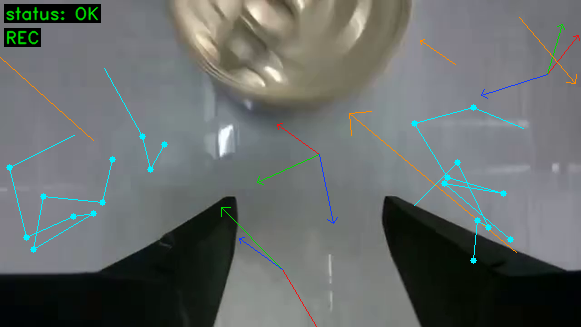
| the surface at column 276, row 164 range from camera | 14.6 cm |
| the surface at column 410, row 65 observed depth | 15.2 cm |
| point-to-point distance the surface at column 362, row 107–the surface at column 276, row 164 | 5.2 cm |
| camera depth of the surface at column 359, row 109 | 15.0 cm |
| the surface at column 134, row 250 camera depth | 14.0 cm |
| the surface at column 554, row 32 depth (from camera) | 16.0 cm |
